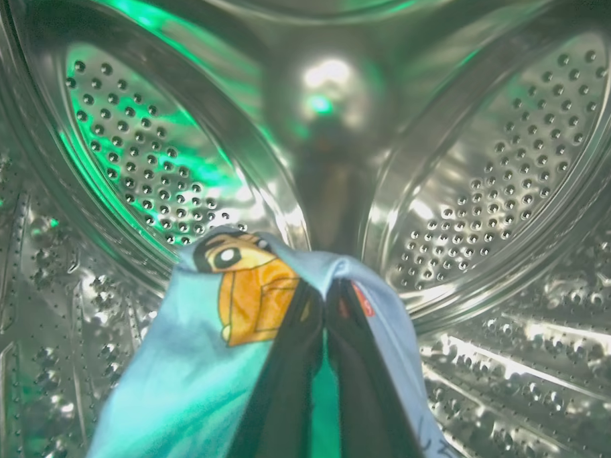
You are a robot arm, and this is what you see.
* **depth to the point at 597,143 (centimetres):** 24
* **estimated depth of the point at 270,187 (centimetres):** 31
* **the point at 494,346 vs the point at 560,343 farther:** point at 494,346
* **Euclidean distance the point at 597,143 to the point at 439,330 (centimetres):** 22
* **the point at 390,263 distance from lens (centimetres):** 32
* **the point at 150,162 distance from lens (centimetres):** 30
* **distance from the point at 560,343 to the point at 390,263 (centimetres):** 15
